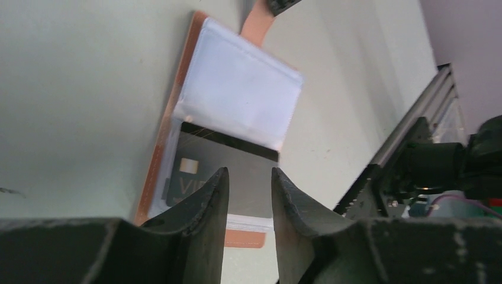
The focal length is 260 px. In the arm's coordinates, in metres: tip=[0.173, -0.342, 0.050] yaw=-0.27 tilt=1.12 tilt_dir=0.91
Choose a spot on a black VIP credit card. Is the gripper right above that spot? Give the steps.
Black VIP credit card: at (209, 150)
Where the gripper would land: (212, 172)
Error right in the image ≈ -0.009 m
Error up in the image ≈ 0.015 m
Image right, in the arm's axes = (cos(yaw), sin(yaw)) = (cos(-0.27), sin(-0.27)) = (0.964, -0.267)
Image up, in the arm's axes = (-sin(yaw), cos(yaw)) = (0.267, 0.964)
Move = error right · image right + error up · image up = -0.009 · (0.964, -0.267) + 0.015 · (0.267, 0.964) = (-0.005, 0.017) m
Target = tip + move = (0.173, -0.342) + (-0.005, 0.017) = (0.168, -0.325) m
Length of the move = √((-0.005)² + 0.017²) = 0.018 m
Lined up (within 0.02 m)? 0.018 < 0.02, so yes
